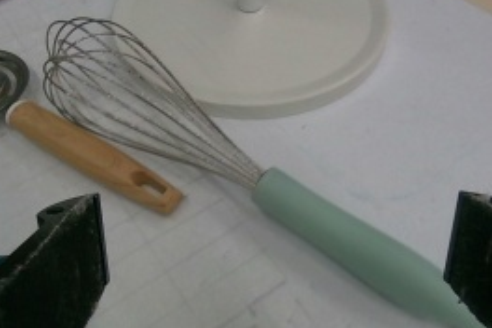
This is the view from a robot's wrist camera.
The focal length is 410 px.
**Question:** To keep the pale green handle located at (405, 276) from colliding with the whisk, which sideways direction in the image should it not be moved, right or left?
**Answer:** Left.

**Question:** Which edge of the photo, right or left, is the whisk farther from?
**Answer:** Right.

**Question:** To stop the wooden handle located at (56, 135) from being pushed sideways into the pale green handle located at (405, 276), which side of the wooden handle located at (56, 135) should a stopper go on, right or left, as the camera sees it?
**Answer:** Right.

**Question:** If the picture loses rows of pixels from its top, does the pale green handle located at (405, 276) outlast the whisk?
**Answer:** Yes.

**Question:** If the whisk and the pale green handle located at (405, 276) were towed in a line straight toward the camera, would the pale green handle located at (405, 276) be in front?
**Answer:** Yes.

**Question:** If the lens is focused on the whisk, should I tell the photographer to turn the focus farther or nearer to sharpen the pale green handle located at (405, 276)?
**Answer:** Nearer.

